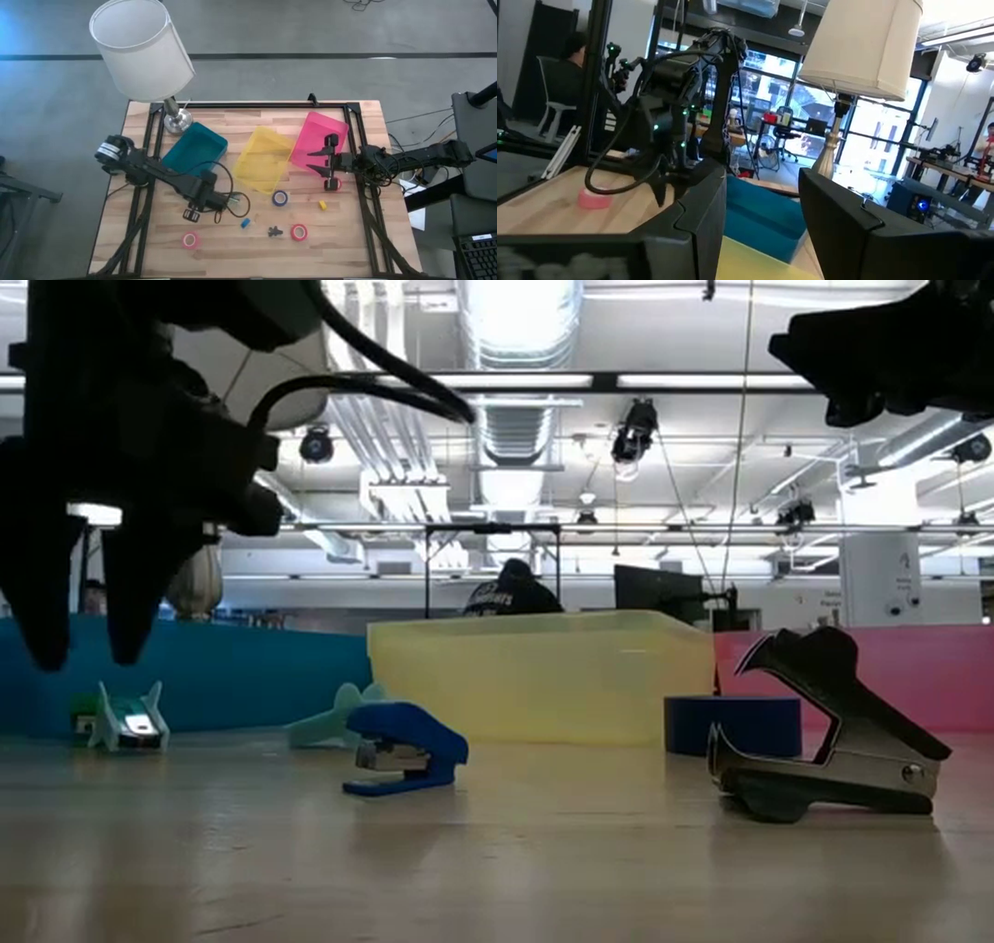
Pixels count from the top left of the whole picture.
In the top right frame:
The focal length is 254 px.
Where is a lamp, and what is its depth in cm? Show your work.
Pixel: (862, 47)
Edge pixels: (799, 73), (904, 95)
Span in the image = √((904 − 799)² + (95 − 73)²) = 107 px
Real span ≈ 22.5 cm
Distance from the camera = focal length × real span / span in the image = 254 × 22.5 / 107 = 53.4 cm
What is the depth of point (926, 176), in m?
3.424
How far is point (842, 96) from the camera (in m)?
0.630
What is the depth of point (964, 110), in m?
3.716
